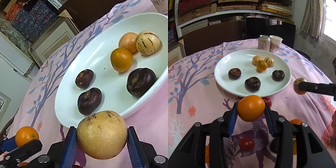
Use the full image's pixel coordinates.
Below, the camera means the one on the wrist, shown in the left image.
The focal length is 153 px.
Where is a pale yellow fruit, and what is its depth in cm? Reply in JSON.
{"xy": [102, 133], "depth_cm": 10.3}
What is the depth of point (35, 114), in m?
0.43
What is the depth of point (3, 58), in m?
1.27
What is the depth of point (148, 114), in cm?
18.0
